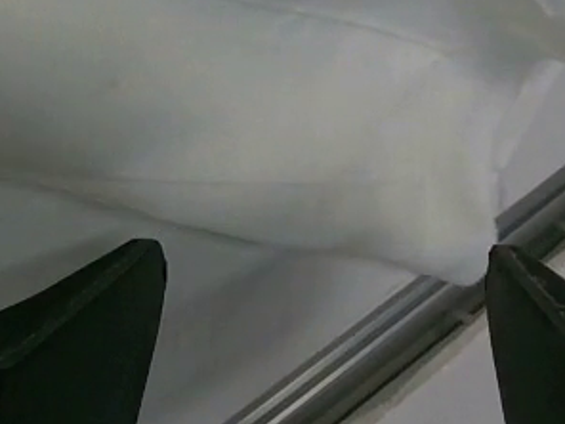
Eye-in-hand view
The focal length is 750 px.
> Which one is farther, camera-wise: pixel (191,128) or pixel (428,174)?
a. pixel (191,128)
b. pixel (428,174)
b
> For this image, determine the depth of pixel (94,350).
a. 241 millimetres
b. 118 millimetres
c. 493 millimetres
b
> Pixel (214,363) and pixel (397,306): which of them is farther from the lens?
a. pixel (214,363)
b. pixel (397,306)
b
> Range to pixel (422,218)?
a. 225 millimetres
b. 336 millimetres
a
> depth of pixel (459,151)
a. 132 millimetres
b. 225 millimetres
b
> How far does pixel (459,151) sit from pixel (428,174)?
a. 29 millimetres
b. 62 millimetres
c. 13 millimetres
c
> Give the 3D distance separating pixel (214,363) and pixel (397,306).
a. 198 millimetres
b. 95 millimetres
c. 137 millimetres
d. 65 millimetres
d
